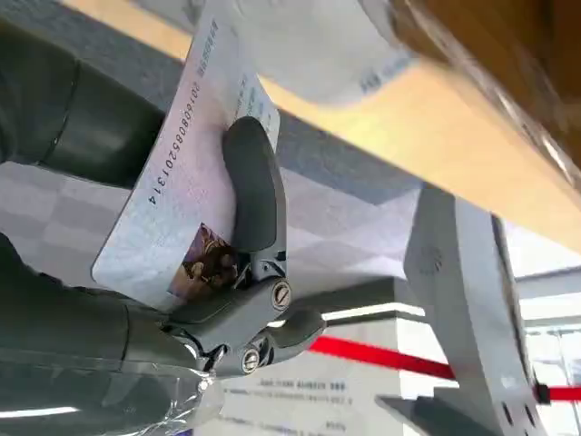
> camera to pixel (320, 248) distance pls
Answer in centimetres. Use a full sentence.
Pixel (320, 248) has a depth from the camera of 274.8 cm.
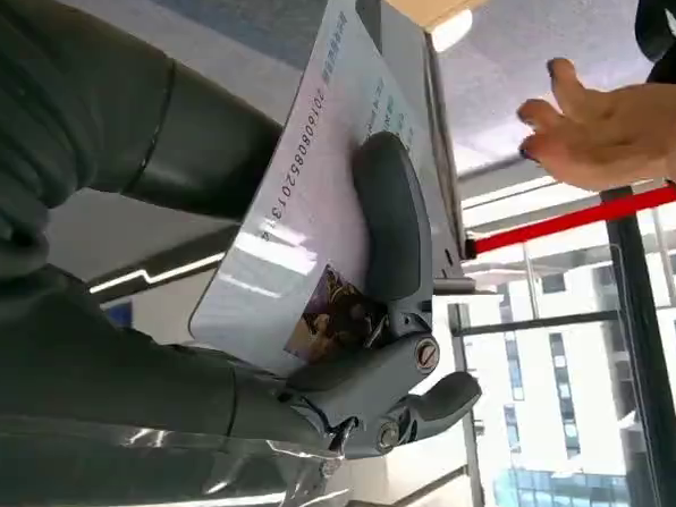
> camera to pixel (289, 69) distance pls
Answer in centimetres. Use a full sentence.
Pixel (289, 69) has a depth from the camera of 208.1 cm.
